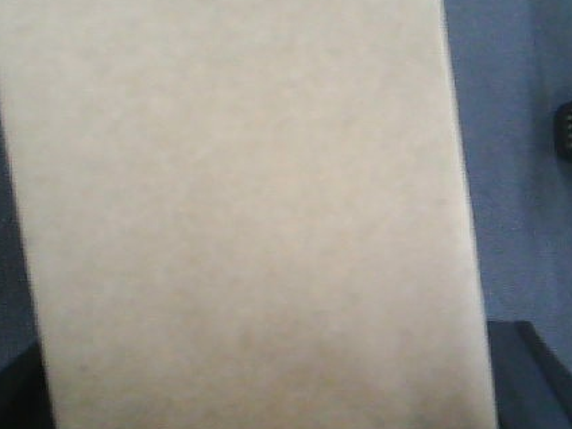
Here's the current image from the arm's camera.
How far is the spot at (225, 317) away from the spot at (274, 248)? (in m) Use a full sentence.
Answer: The spot at (274, 248) lies at a distance from the spot at (225, 317) of about 0.009 m.
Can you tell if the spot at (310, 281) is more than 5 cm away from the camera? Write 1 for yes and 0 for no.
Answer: 1
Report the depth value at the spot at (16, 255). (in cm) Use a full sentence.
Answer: Along the camera's viewing axis, the spot at (16, 255) is 27.0 cm out.
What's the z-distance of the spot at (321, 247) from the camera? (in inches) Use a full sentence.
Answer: The spot at (321, 247) sits 3.0 in from the camera.
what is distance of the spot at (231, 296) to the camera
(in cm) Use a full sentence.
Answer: The estimated depth of the spot at (231, 296) from the camera is 7.5 cm.
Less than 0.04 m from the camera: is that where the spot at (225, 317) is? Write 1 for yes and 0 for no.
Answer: 0
